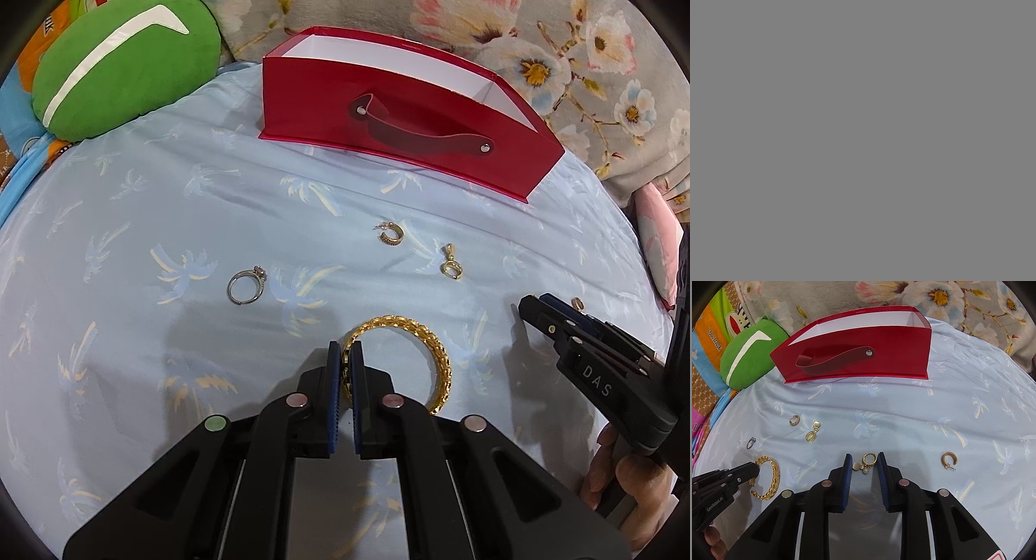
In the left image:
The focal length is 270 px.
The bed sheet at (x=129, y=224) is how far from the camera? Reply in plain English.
15.0 centimetres.

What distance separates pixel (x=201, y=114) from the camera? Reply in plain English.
Close to 25.3 centimetres.

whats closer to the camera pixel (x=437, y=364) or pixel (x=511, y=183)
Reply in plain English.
That would be pixel (x=437, y=364).

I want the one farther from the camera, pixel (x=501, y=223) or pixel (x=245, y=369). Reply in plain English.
Probably pixel (x=501, y=223).

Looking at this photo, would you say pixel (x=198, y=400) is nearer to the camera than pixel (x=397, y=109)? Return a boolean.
True

